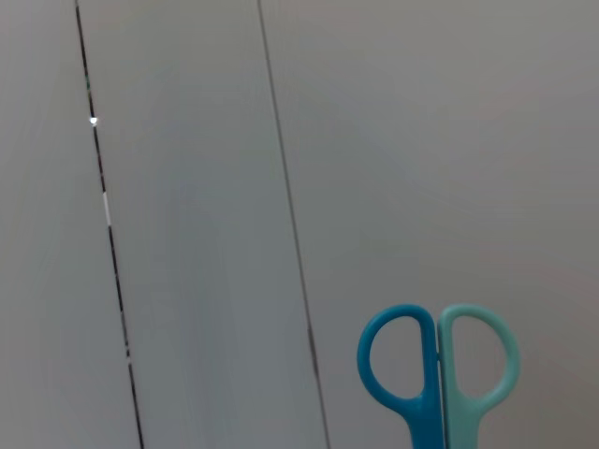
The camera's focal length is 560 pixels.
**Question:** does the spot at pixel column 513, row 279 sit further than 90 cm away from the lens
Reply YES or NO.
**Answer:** NO

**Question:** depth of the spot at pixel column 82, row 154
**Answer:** about 81.1 cm

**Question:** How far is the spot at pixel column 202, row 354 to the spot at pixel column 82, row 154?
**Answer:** about 34.5 cm

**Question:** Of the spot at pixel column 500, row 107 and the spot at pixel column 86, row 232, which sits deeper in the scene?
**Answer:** the spot at pixel column 86, row 232

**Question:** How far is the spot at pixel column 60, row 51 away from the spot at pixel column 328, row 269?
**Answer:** about 54.9 cm

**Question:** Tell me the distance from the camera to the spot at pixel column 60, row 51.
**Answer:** about 80.3 cm

